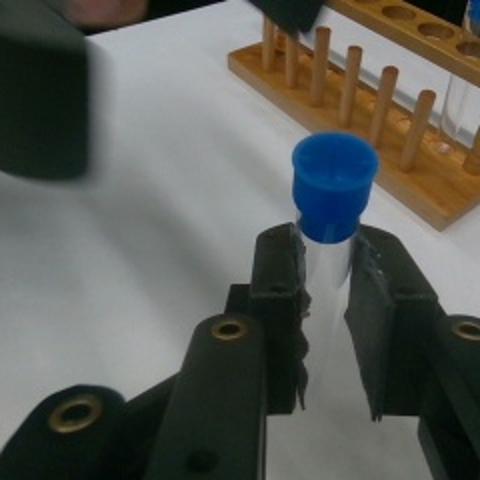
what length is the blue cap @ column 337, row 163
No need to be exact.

About 2 cm

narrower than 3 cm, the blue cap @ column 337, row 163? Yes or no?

Yes

